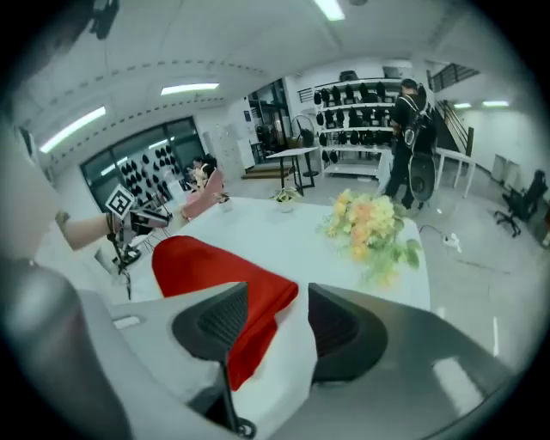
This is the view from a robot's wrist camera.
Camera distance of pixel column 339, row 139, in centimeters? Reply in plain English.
Close to 211.3 centimeters.
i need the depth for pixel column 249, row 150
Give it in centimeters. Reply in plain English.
Looks like 437.0 centimeters.
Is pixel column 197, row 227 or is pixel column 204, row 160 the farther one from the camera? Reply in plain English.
Pixel column 204, row 160 sits farther back.
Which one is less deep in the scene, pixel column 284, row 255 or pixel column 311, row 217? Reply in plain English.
Going with pixel column 284, row 255.
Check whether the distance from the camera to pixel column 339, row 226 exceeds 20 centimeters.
Yes
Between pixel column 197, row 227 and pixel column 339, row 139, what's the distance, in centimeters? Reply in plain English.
276.3 centimeters
